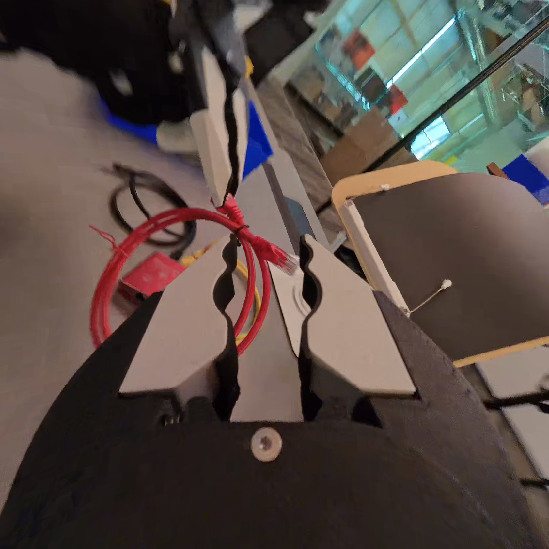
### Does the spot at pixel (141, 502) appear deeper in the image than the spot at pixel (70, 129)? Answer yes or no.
No

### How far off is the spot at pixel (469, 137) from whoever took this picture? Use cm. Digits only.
447.6

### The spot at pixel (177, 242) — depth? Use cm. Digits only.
37.2

